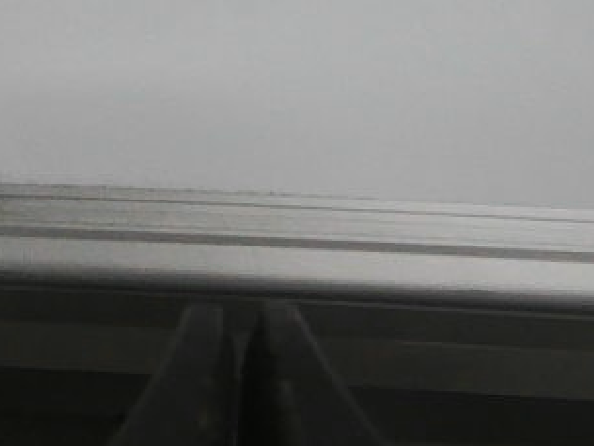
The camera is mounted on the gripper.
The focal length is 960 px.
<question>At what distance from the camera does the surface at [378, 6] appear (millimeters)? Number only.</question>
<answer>212</answer>
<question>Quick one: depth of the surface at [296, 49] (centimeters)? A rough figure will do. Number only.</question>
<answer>21</answer>
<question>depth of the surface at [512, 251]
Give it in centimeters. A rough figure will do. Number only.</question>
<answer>21</answer>
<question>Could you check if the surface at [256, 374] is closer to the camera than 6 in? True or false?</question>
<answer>True</answer>
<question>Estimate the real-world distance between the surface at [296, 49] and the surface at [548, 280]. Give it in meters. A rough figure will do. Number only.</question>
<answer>0.07</answer>
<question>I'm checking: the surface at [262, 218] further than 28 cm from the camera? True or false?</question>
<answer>False</answer>
